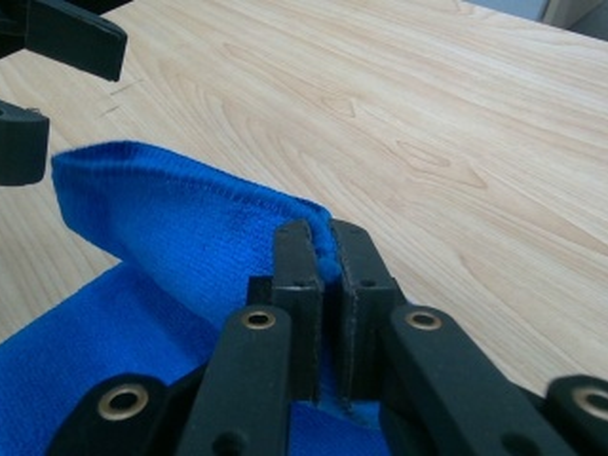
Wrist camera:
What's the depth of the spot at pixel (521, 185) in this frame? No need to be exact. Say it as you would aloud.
Two hundred thirty-eight millimetres

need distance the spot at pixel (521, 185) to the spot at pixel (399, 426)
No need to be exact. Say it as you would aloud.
Two hundred nine millimetres

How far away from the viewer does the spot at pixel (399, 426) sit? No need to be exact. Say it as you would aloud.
Sixty-seven millimetres

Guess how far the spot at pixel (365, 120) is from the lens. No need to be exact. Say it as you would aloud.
Two hundred eighty-two millimetres

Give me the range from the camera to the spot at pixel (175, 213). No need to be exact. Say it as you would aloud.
One hundred eighteen millimetres

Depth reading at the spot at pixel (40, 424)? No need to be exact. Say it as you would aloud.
One hundred fifty-six millimetres

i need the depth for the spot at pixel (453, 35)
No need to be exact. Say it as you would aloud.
Three hundred forty-two millimetres

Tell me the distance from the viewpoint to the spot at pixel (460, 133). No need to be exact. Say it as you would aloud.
Two hundred sixty-eight millimetres

